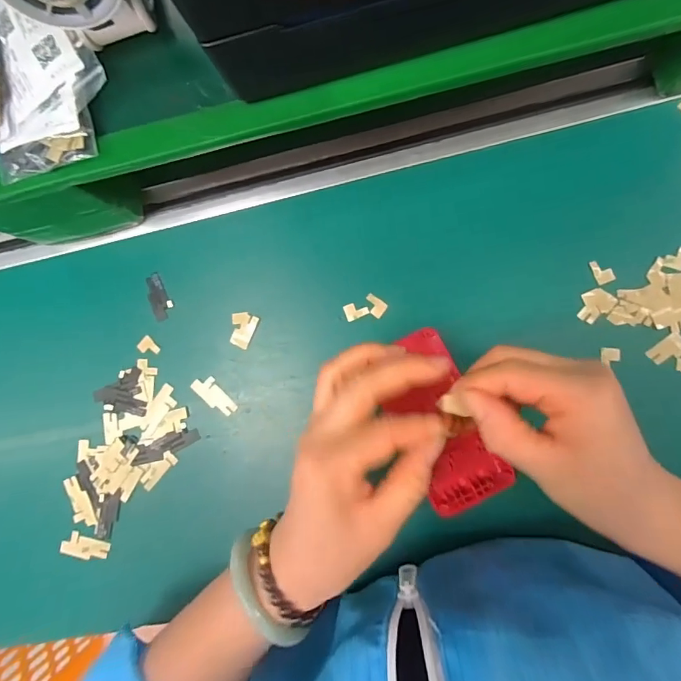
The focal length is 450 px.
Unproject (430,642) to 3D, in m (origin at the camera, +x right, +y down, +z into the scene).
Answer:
(0.042, 0.137, 0.231)

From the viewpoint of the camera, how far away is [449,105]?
373mm

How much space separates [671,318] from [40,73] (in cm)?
44.7

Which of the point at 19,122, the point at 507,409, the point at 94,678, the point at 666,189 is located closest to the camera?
the point at 507,409

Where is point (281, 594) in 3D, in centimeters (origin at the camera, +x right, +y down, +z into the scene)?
(-3.0, 12.7, 25.4)

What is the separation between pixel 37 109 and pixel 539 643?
1.285 feet

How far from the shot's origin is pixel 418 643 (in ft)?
0.755

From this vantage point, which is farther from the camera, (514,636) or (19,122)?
(19,122)

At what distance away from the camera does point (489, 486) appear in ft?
1.074

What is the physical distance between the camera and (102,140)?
0.871 feet

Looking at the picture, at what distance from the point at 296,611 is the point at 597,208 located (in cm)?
39.5

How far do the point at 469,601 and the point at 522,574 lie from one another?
0.146 ft

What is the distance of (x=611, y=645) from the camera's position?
0.223 meters

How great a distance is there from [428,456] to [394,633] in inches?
3.19

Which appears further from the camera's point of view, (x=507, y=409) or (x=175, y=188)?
(x=175, y=188)

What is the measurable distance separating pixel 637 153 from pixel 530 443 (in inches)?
11.55

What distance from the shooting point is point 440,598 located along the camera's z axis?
26.0cm

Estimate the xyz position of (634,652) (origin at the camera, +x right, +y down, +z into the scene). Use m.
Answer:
(0.129, 0.133, 0.219)

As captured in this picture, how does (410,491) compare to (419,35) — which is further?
(419,35)

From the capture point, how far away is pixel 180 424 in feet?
1.220

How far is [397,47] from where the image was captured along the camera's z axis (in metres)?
0.283

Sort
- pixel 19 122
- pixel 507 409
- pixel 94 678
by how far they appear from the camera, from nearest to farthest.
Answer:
pixel 507 409 < pixel 19 122 < pixel 94 678

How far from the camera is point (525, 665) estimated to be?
0.222m
